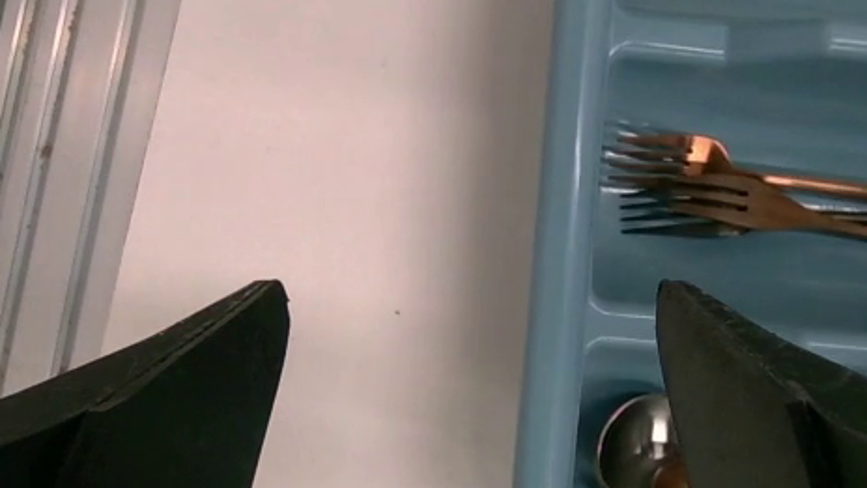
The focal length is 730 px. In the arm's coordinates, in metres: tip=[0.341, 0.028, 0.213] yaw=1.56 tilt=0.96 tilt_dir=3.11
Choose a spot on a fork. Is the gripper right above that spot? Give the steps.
Fork: pixel (737, 200)
Going straight down, the gripper lands at: (469, 279)
Error right in the image ≈ 0.122 m
Error up in the image ≈ 0.035 m
Image right, in the arm's axes = (cos(yaw), sin(yaw)) = (cos(1.56), sin(1.56)) = (0.011, 1.000)
Image up, in the arm's axes = (-sin(yaw), cos(yaw)) = (-1.000, 0.011)
Move = error right × image right + error up × image up = 0.122 × (0.011, 1.000) + 0.035 × (-1.000, 0.011) = (-0.034, 0.122) m
New position = tip + move = (0.341, 0.028) + (-0.034, 0.122) = (0.307, 0.150) m
Length of the move = √((-0.034)² + 0.122²) = 0.127 m
Lined up (within 0.02 m)? 0.127 ≥ 0.02, so no
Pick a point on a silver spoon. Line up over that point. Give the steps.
Silver spoon: pixel (636, 440)
Going straight down, the gripper lands at: (469, 279)
Error right in the image ≈ 0.074 m
Error up in the image ≈ -0.071 m
Image right, in the arm's axes = (cos(yaw), sin(yaw)) = (cos(1.56), sin(1.56)) = (0.011, 1.000)
Image up, in the arm's axes = (-sin(yaw), cos(yaw)) = (-1.000, 0.011)
Move = error right × image right + error up × image up = 0.074 × (0.011, 1.000) + (-0.071) × (-1.000, 0.011) = (0.072, 0.073) m
New position = tip + move = (0.341, 0.028) + (0.072, 0.073) = (0.413, 0.101) m
Length of the move = √(0.072² + 0.073²) = 0.103 m
Lined up before moving (within 0.02 m)? 0.103 ≥ 0.02, so no
